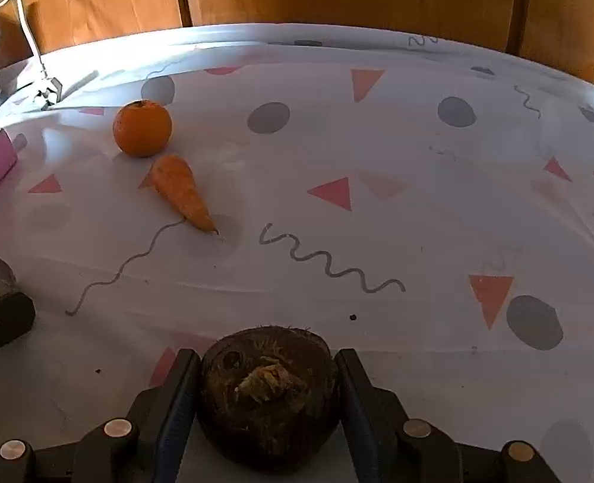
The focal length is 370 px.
Please report the distance between the lens and the bench at (452,214). Answer in mm.
=> 179
How far back from the lens is the whole beetroot at (268,396) (mm)?
=> 91
How much distance separates the camera from point (85,100) (mm)?
=> 271
What's the z-distance of point (528,215) from the camera (mm)?
=> 180
